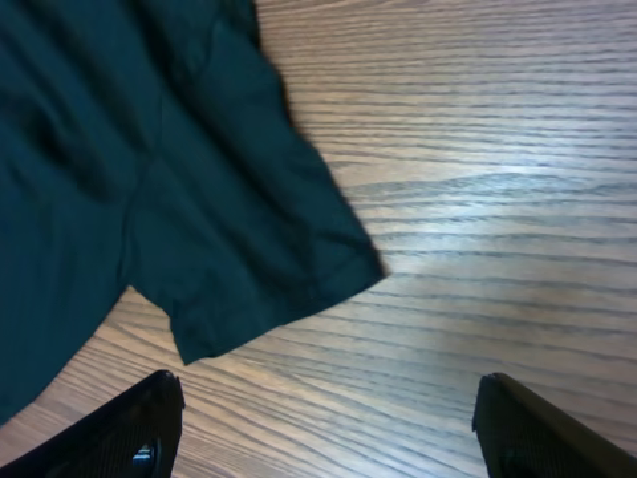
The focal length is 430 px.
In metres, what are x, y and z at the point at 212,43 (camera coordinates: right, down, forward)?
(-0.063, -0.117, 0.257)

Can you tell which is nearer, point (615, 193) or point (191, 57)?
point (615, 193)

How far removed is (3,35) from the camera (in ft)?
1.090

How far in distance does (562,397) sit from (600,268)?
5.9cm

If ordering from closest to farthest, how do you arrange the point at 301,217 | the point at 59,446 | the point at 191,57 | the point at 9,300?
the point at 59,446
the point at 301,217
the point at 191,57
the point at 9,300

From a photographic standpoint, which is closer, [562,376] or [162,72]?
[562,376]

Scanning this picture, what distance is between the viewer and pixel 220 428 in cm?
26.3

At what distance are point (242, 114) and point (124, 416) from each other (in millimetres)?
207

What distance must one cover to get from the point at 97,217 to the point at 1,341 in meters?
0.154

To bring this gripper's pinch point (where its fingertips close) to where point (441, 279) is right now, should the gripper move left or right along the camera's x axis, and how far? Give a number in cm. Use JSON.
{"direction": "right", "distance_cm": 5.7}

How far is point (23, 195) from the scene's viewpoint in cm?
33.1

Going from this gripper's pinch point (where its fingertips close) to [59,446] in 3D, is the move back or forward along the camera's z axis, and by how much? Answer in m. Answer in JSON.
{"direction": "back", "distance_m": 0.033}

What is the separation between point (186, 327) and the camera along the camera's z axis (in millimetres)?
265

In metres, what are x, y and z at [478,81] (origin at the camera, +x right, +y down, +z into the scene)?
(0.075, -0.073, 0.198)

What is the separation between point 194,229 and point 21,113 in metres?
0.182

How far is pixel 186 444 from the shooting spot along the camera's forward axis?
274 millimetres

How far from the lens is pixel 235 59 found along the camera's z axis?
251 mm

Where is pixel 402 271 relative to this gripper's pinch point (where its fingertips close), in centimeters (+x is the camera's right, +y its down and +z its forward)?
(4.0, -1.8, 12.0)

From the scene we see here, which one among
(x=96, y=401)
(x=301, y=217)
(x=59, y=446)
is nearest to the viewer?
(x=59, y=446)

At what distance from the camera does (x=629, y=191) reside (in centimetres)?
17.4

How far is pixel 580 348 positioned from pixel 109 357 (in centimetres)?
28.7

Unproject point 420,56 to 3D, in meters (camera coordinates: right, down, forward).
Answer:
(0.050, -0.090, 0.210)

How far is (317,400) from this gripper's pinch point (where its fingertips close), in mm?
150

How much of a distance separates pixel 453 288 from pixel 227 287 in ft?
0.424

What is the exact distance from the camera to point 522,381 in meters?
0.193

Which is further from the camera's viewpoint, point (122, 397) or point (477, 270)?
point (477, 270)

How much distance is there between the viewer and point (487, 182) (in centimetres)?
19.8
